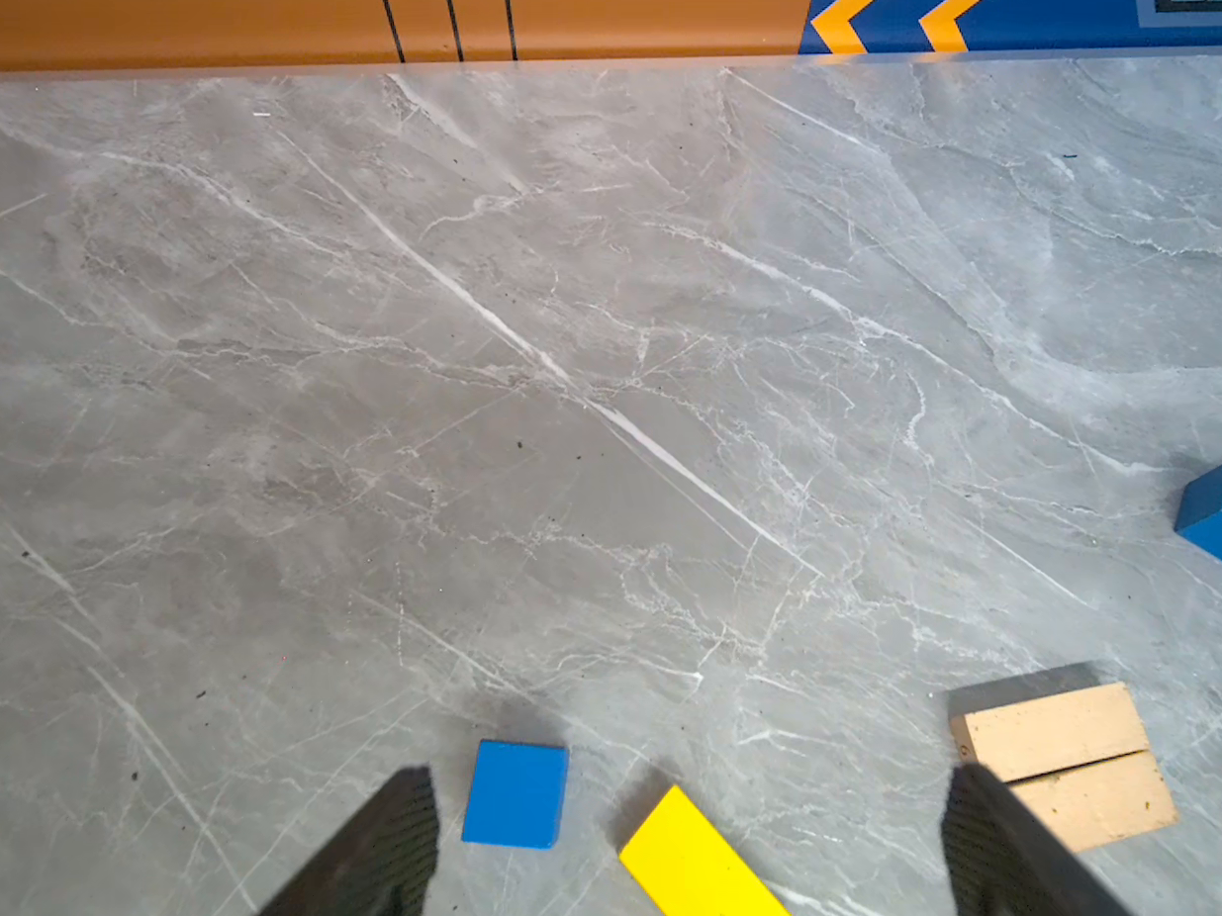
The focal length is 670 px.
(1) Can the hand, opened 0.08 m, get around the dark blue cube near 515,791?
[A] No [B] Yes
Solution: B
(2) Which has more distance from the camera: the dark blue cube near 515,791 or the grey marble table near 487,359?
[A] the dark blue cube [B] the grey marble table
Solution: B
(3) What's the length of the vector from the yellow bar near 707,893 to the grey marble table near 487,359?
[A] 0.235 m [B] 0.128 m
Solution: A
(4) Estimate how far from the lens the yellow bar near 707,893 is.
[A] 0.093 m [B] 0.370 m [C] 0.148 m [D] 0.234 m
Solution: D
